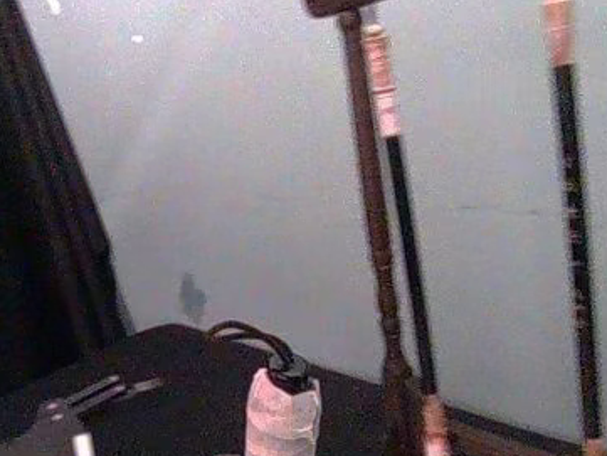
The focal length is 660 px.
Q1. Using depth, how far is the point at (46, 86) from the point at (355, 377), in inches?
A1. 24.1 inches

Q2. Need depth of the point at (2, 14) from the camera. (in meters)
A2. 0.907 meters

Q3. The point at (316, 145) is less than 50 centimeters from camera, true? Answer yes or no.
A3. No

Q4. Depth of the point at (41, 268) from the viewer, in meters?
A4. 0.958 meters

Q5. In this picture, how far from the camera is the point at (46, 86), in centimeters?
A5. 93.3 centimeters

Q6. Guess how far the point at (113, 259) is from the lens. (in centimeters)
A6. 99.6 centimeters

